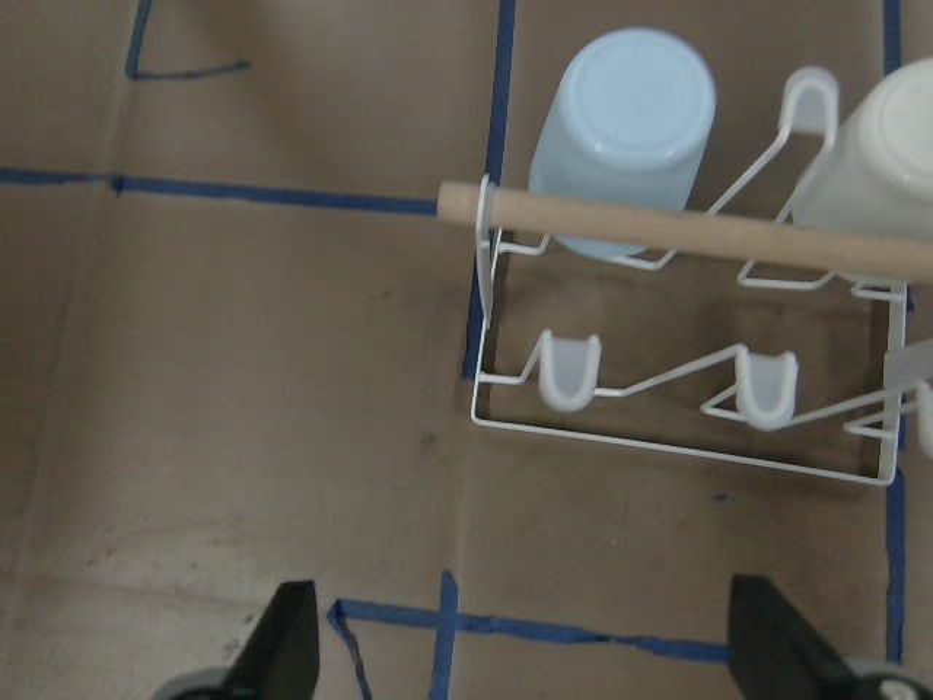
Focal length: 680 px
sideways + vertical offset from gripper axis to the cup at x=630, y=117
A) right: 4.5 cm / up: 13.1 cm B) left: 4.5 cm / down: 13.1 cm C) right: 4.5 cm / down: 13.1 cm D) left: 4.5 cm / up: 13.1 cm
A)
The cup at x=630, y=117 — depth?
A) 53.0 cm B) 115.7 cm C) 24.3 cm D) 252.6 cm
C)
